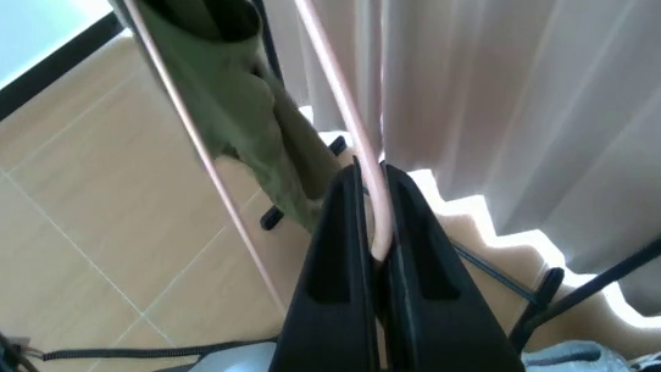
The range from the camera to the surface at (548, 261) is 1.0 m.
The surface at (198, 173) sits 1.3 m from the camera.
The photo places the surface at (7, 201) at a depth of 1.4 m.
